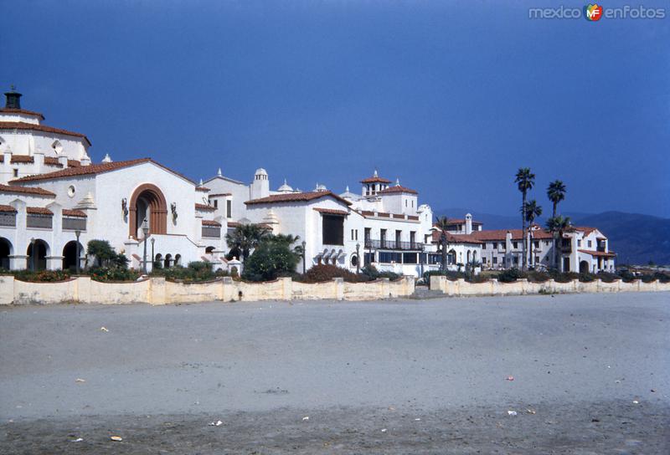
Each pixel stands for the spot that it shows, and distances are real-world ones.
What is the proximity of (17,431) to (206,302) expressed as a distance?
1851 centimetres

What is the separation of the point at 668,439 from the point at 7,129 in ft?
171

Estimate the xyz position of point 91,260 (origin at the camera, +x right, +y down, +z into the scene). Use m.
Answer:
(-15.17, 2.06, 44.00)

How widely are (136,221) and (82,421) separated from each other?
1579 inches

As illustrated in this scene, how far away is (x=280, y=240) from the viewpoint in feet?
182

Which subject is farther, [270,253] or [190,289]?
[270,253]

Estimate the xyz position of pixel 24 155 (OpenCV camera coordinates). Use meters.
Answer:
(-22.71, -5.24, 51.66)

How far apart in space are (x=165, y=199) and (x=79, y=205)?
21.7 ft

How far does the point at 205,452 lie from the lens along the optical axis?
9898 millimetres

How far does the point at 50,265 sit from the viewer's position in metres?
42.0

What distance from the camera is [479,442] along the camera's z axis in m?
10.5

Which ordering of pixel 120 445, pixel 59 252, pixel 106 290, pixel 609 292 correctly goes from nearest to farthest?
pixel 120 445 < pixel 106 290 < pixel 59 252 < pixel 609 292

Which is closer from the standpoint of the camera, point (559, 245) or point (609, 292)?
point (609, 292)

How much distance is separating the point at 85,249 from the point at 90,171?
5.25 m

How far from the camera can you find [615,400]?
13.4 meters

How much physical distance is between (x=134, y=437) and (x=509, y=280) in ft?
144

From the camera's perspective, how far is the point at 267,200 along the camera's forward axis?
200 ft

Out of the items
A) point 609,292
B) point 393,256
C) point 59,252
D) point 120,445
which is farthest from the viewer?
point 393,256

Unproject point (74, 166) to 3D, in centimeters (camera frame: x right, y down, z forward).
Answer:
(-1922, -447, 5200)

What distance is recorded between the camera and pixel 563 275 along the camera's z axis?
56.6 m

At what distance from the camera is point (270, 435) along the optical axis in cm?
1071

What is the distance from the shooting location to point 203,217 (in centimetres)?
5666

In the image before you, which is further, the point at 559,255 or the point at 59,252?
the point at 559,255
